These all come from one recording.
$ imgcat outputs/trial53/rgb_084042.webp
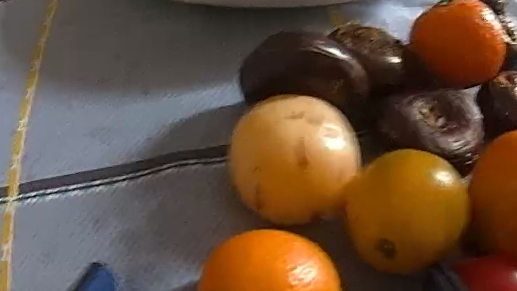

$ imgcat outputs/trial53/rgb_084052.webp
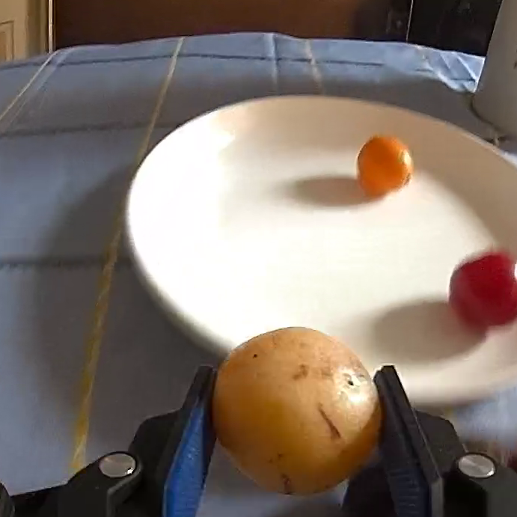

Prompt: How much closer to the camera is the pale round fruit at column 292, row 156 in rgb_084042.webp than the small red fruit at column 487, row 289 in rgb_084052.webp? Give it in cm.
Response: 8.1 cm.

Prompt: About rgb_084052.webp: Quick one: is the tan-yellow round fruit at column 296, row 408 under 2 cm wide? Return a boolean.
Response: False

